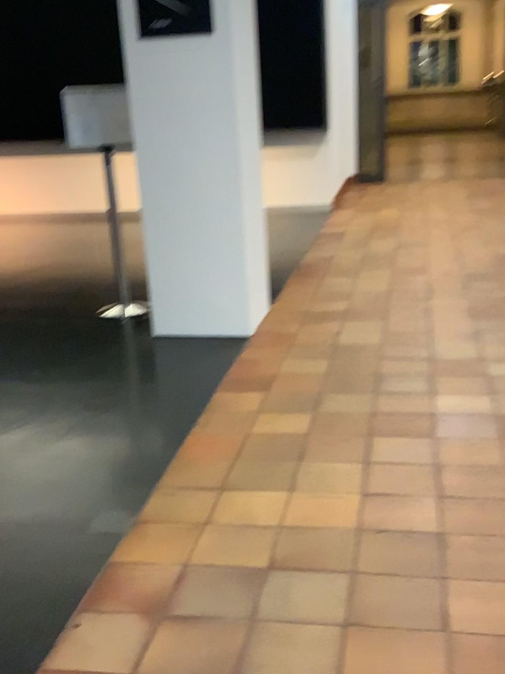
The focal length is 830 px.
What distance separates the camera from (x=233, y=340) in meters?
4.51

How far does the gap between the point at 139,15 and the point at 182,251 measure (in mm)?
1224

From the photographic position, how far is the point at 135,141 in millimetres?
4556

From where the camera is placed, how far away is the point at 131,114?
4.51 m

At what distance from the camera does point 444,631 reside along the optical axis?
202 cm

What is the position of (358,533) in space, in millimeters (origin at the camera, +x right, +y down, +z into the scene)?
(324, 599, 2518)

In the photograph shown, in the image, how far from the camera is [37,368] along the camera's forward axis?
425cm

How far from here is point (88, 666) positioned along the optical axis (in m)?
1.98

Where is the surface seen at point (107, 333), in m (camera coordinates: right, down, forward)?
(-0.83, -0.02, 4.79)

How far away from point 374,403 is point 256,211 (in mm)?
1598

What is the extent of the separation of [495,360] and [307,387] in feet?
3.02

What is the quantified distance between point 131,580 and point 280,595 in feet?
1.44

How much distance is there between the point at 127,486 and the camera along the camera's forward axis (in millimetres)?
2924

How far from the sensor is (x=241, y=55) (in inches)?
171

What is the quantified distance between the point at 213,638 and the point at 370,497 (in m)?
0.85

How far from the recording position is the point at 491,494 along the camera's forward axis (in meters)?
2.69

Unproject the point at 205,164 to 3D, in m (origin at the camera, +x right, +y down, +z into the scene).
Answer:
(-0.25, -0.92, 4.52)

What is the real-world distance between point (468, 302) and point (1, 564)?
3264 millimetres
